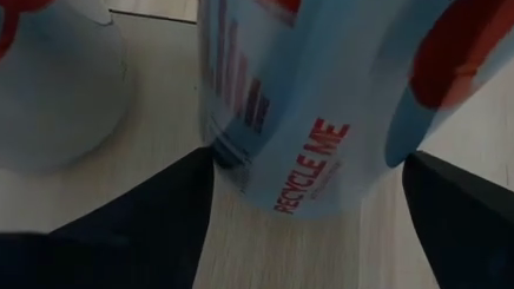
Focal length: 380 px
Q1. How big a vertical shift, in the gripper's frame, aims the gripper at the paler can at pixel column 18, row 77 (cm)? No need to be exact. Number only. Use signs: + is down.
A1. -3

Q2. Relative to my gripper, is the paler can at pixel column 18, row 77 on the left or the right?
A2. left

